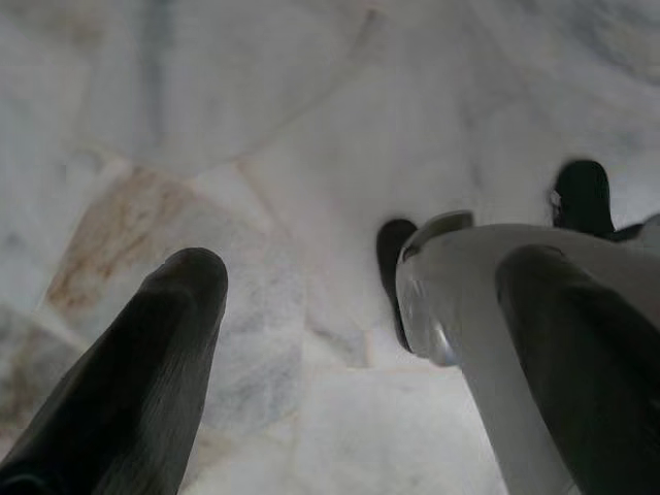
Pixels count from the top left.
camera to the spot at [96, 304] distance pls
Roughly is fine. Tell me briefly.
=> 60 centimetres, roughly.
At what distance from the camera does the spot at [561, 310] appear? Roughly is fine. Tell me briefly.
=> 8 centimetres from the camera.
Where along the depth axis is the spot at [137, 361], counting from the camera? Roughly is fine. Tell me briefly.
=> Roughly 6 centimetres.
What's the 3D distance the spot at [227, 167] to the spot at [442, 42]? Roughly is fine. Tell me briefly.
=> roughly 33 centimetres
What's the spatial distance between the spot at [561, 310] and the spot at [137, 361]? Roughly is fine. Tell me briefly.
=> It's about 7 centimetres.
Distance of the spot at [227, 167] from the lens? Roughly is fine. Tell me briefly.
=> About 56 centimetres from the camera.
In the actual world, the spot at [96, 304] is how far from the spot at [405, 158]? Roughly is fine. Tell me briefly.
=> It's about 49 centimetres.
